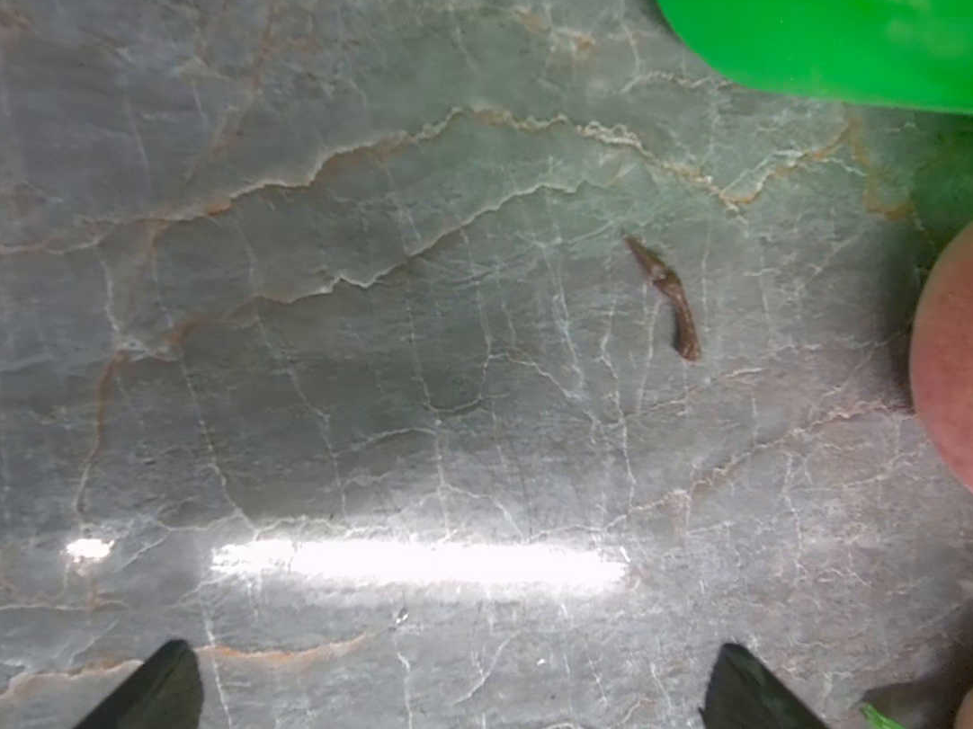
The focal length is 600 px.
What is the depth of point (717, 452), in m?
0.152
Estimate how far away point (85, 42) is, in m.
0.103
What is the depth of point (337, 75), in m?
0.114
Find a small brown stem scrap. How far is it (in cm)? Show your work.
Position in the image: (661, 275)
Opposite edges: (646, 248), (698, 358)
Size in pixels = √((698 - 646)² + (358 - 248)²) = 122 px
Physical size ≈ 2.8 cm
Depth = focal length · physical size / size in pixels = 600 · 2.8 / 122 = 13.8 cm
